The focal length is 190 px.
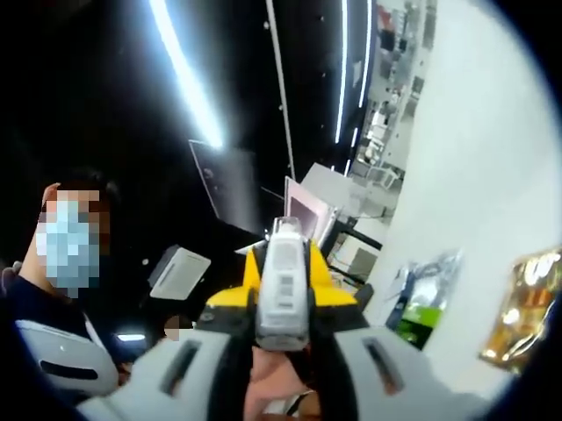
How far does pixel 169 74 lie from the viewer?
1.245 metres

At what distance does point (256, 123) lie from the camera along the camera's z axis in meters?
2.736

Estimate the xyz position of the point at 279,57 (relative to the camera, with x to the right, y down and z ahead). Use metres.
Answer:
(-0.006, -2.300, 2.120)

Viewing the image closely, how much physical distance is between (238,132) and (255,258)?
109.36 inches

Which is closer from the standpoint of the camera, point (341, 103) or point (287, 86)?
point (287, 86)

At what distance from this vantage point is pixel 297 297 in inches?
3.57

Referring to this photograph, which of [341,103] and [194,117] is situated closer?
[194,117]

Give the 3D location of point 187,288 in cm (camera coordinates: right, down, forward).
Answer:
(-157.0, 137.4, 263.5)

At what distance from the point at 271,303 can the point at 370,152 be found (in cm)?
501.1

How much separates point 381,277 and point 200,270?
3.006 m

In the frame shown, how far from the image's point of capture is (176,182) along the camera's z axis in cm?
207.5

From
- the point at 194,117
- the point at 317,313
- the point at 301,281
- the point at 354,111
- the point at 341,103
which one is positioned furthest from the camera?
the point at 354,111

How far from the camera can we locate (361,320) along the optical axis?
0.066 m

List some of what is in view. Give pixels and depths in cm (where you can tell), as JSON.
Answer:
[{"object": "white wall", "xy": [474, 158]}, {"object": "white tube", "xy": [283, 285], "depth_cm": 9.7}, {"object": "green sachet", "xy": [423, 303], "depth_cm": 12.9}, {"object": "gold sachet", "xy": [527, 307]}]

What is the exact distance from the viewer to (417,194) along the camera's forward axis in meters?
0.332

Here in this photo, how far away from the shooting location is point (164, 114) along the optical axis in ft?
4.899

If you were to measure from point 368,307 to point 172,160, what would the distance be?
89.61 inches

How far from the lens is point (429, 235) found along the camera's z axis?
19.7 cm
